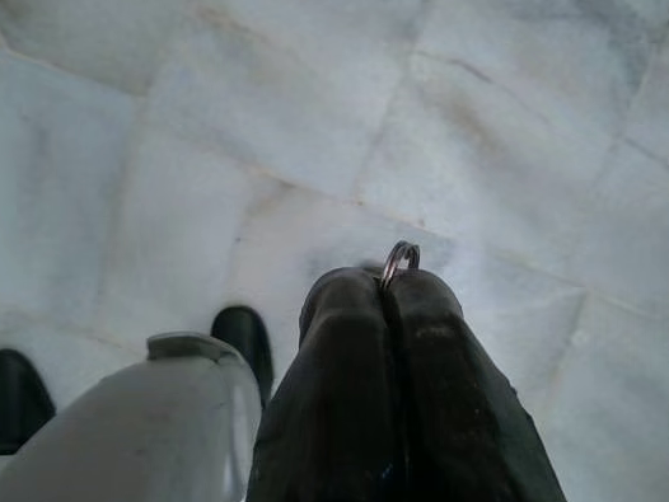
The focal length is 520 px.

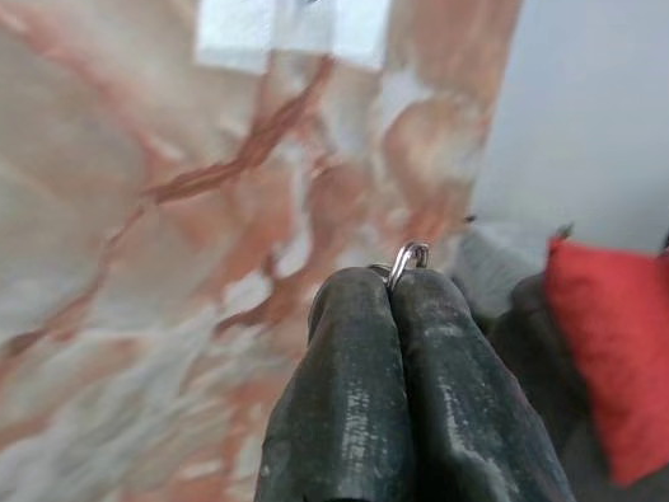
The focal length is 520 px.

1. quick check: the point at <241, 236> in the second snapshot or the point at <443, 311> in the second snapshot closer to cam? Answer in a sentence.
Of the point at <241, 236> in the second snapshot and the point at <443, 311> in the second snapshot, the lower depth value goes to the point at <443, 311> in the second snapshot.
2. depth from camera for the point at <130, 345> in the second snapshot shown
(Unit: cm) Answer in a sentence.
In camera coordinates, the point at <130, 345> in the second snapshot shown has a depth of 24.8 cm.
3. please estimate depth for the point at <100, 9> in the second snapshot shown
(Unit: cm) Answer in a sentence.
Relative to the camera, the point at <100, 9> in the second snapshot shown sits at a depth of 18.6 cm.
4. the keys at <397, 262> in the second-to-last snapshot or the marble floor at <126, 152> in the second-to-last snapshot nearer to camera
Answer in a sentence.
Comparing the keys at <397, 262> in the second-to-last snapshot with the marble floor at <126, 152> in the second-to-last snapshot, the nearer to the camera is the keys.
